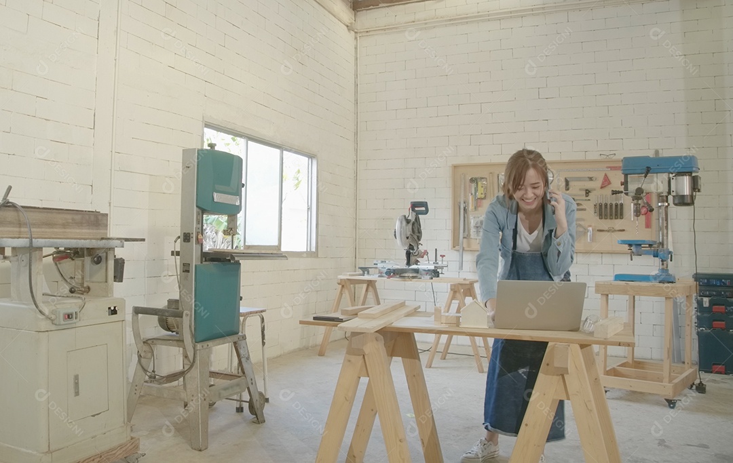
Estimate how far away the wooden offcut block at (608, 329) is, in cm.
181.9
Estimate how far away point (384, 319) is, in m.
2.066
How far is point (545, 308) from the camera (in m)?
1.946
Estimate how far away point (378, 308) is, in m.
2.348
